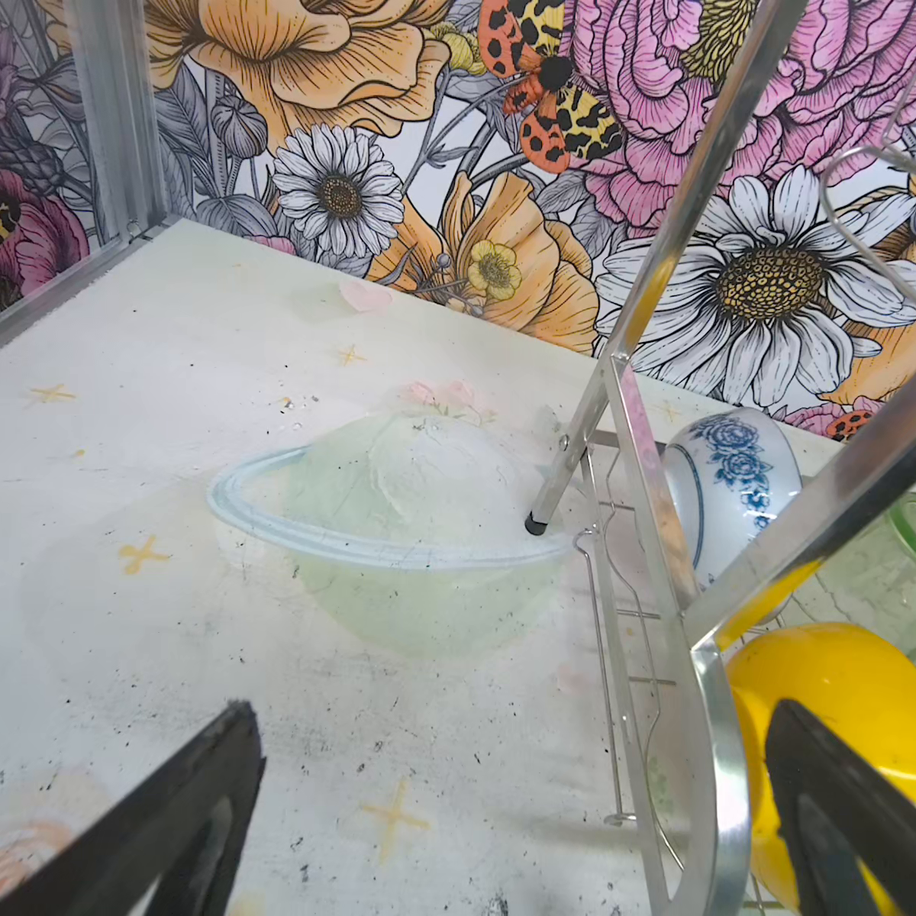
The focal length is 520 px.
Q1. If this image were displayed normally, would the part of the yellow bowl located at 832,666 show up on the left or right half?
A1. Right.

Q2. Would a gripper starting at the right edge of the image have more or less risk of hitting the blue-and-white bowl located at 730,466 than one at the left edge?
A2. More.

